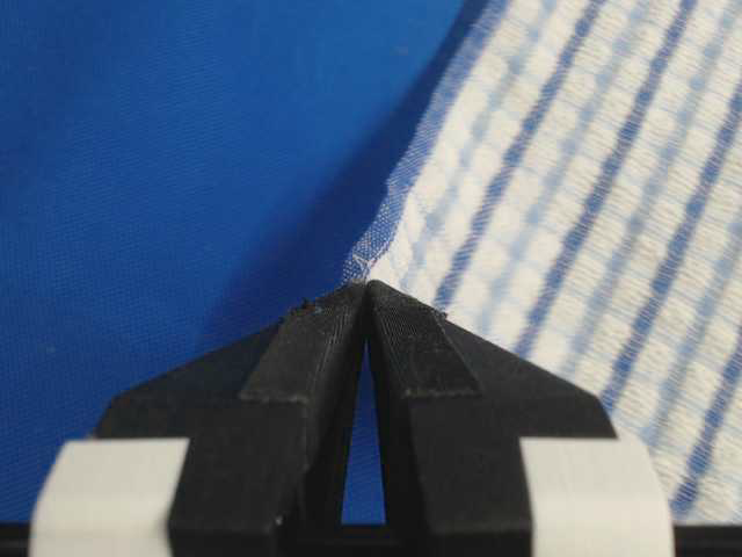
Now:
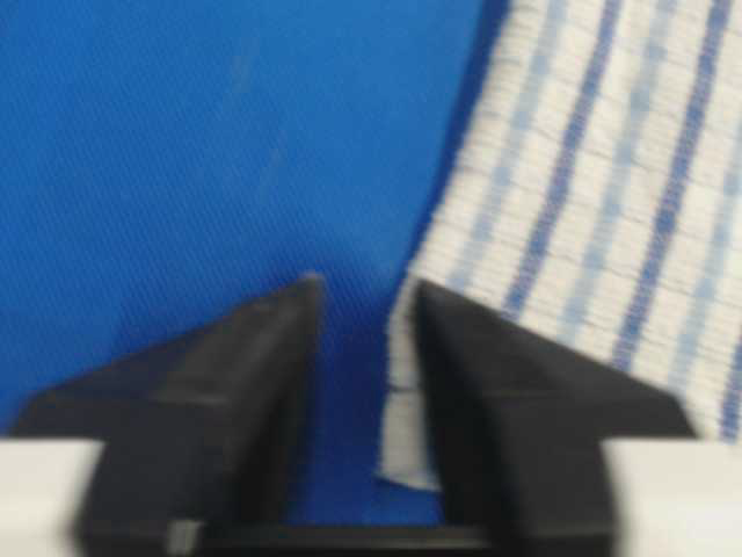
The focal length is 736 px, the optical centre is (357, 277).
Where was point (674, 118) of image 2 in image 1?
out of view
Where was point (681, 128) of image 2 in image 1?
out of view
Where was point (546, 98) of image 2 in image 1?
out of view
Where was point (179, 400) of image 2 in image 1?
on the gripper
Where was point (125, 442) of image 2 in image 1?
on the gripper
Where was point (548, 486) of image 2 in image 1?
on the gripper
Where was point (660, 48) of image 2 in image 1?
out of view
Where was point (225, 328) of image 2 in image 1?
on the gripper
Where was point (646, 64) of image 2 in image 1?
out of view
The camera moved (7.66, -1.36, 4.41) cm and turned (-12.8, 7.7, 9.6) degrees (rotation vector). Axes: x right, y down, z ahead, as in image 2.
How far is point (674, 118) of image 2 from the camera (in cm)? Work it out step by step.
Same point in image 1: out of view, so can't triangulate
Depth ~ 17.1 cm
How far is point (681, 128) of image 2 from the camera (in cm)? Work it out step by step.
Same point in image 1: out of view, so can't triangulate
Depth ~ 17.1 cm
